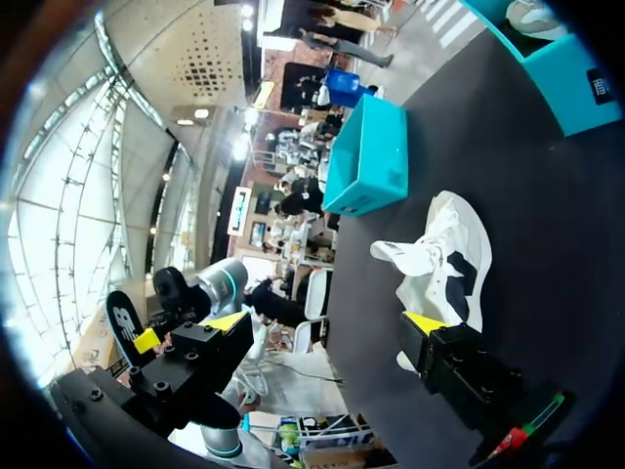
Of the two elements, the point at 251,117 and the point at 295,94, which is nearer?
the point at 295,94

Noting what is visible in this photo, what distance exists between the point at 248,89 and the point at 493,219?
6.772 meters

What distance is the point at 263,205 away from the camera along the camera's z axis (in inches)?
231.07

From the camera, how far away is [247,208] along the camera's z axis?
589.4 centimetres

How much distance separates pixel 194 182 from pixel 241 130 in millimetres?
2162

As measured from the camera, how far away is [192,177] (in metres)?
5.201

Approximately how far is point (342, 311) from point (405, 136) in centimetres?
68.9

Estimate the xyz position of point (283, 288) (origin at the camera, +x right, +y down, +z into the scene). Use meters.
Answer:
(-0.635, 0.719, 2.960)

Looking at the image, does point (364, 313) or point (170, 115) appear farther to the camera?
point (170, 115)

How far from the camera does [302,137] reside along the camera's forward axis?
4127mm

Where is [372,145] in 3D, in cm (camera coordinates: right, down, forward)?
(11.5, -23.7, 46.4)

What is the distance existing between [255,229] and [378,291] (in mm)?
5813

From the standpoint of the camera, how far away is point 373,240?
2.122 feet

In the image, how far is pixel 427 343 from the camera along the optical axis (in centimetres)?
7.6

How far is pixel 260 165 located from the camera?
5821 millimetres

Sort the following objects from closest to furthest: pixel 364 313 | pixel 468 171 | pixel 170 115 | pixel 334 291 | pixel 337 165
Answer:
pixel 468 171
pixel 364 313
pixel 337 165
pixel 334 291
pixel 170 115

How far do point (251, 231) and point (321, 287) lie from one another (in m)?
4.881

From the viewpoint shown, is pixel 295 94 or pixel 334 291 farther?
pixel 295 94

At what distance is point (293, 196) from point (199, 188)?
16.581ft

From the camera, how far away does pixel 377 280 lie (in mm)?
579

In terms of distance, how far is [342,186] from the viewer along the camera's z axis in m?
0.820

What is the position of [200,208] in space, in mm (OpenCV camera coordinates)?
(-3952, -999, 5556)

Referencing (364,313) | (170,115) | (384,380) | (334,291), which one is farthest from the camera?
(170,115)
